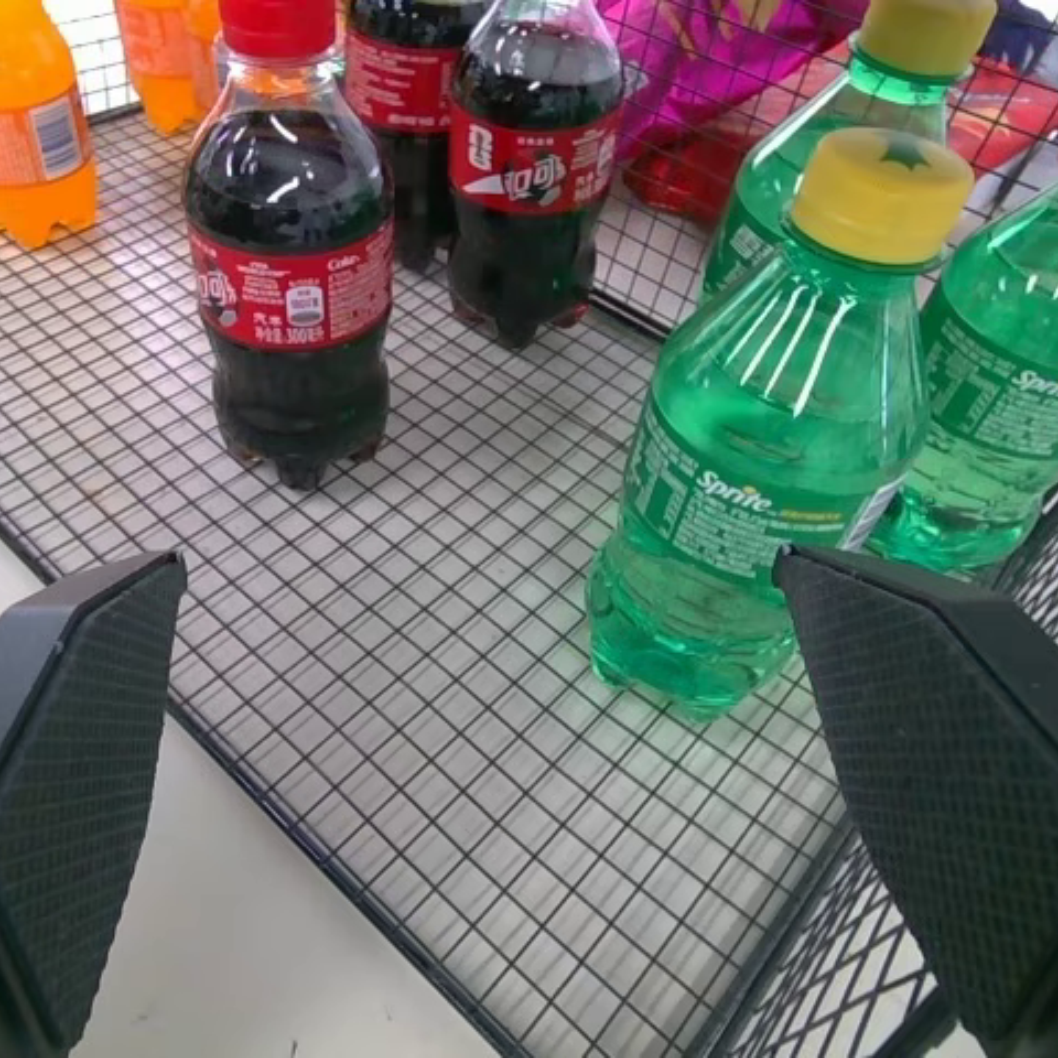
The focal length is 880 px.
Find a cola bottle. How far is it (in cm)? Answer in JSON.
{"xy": [536, 89], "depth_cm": 29.2}
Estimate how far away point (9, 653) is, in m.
0.072
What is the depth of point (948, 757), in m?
0.073
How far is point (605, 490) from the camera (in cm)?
32.4
